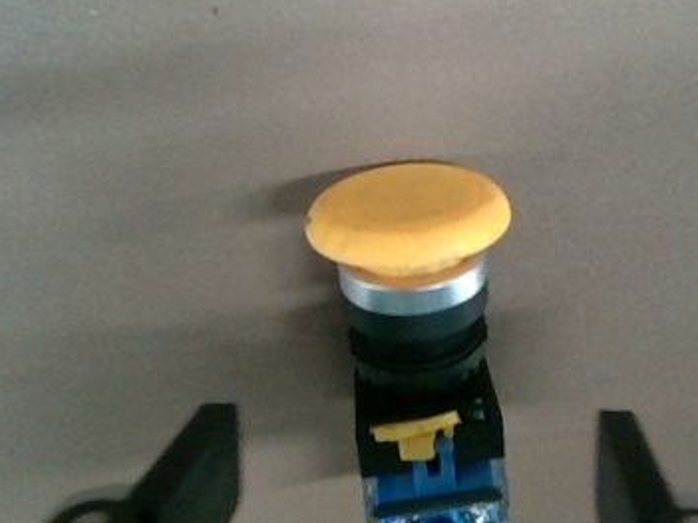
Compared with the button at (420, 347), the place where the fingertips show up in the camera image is lower.
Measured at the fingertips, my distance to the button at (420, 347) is 3.5 cm.
